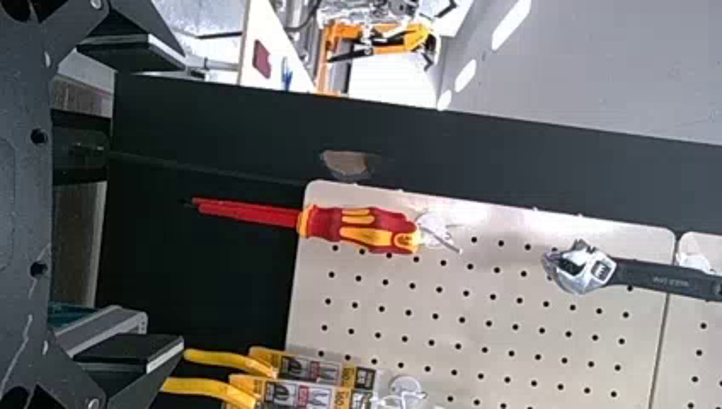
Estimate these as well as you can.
Can you tell me which is farther away, the wrench or the spot at (x=600, y=79)? Answer in a sentence. If something is missing from the image, reply "not visible".
Between the wrench and the spot at (x=600, y=79), the greater distance from the camera belongs to the spot at (x=600, y=79).
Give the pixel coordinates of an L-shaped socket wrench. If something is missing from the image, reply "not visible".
not visible
